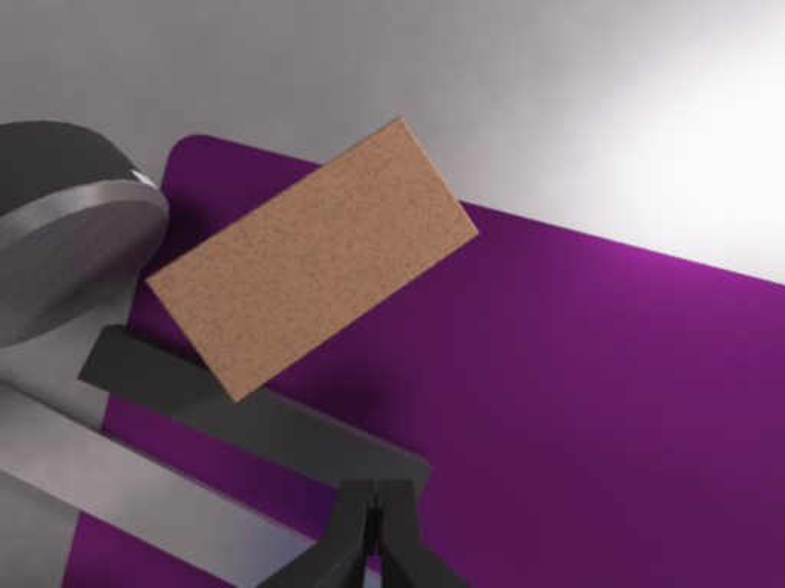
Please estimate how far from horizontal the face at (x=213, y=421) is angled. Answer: 0 degrees.
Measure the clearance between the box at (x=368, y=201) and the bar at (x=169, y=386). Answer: 0.005 m.
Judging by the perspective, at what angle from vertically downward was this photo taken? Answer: 7 degrees.
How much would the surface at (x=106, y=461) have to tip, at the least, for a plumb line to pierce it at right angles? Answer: 0 degrees.
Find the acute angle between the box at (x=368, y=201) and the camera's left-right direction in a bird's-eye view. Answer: 35 degrees.
